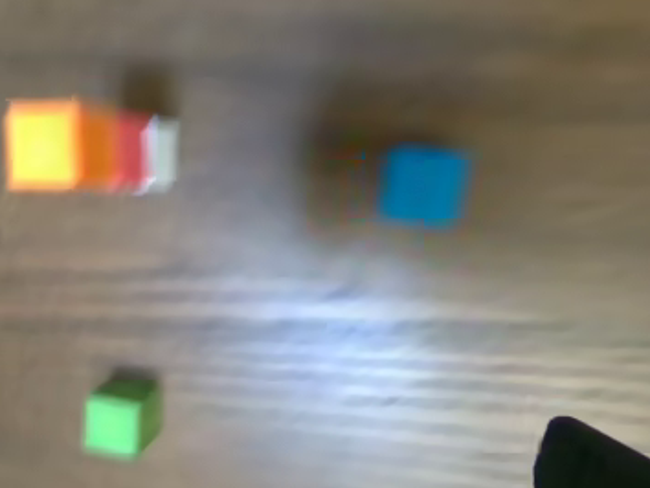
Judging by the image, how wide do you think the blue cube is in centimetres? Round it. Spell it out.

Three centimetres.

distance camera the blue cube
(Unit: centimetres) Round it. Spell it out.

Twenty-one centimetres.

